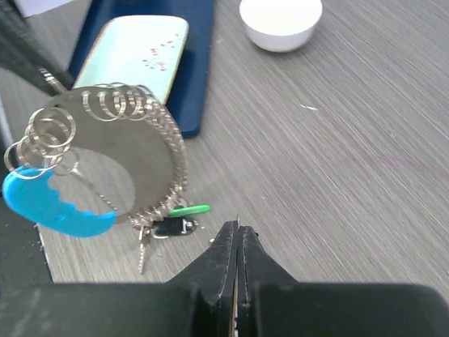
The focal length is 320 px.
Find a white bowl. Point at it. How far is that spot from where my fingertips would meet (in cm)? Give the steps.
Where the fingertips would meet: pixel (237, 232), depth ~ 14.9 cm
White bowl: pixel (278, 36), depth ~ 41.6 cm
Ahead = object depth - fingertip depth = 41.6 - 14.9 = 26.7 cm
Right of the fingertips ~ 5.0 cm
Down from the fingertips ~ -22.6 cm
Distance = sqrt(ahead**2 + right**2 + down**2) = sqrt(26.7**2 + 5.0**2 + (-22.6)**2) = 35.3 cm
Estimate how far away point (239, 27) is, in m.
0.497
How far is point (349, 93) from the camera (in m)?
0.429
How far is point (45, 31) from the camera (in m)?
0.525
